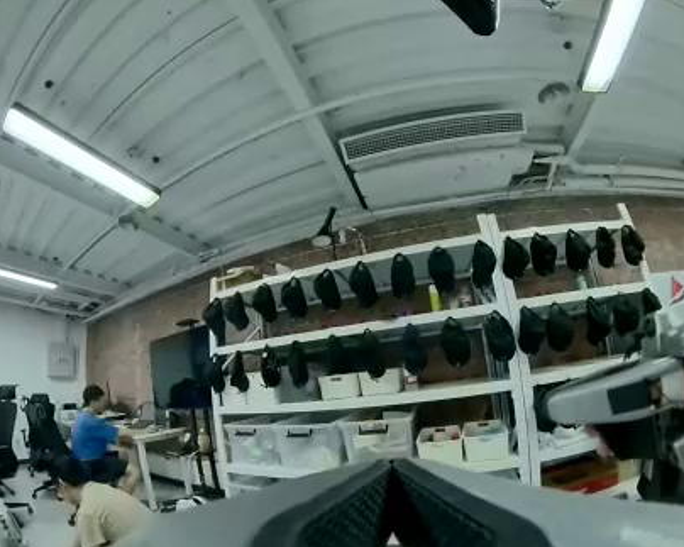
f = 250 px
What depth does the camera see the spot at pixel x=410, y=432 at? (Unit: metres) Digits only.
1.149

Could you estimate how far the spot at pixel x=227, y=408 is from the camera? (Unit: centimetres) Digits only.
156.1

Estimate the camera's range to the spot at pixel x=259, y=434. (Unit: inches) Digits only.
56.7

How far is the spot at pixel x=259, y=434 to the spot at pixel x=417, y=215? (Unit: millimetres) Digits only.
2125

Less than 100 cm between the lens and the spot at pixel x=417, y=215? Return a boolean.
False

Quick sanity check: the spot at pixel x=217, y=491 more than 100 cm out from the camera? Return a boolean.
True

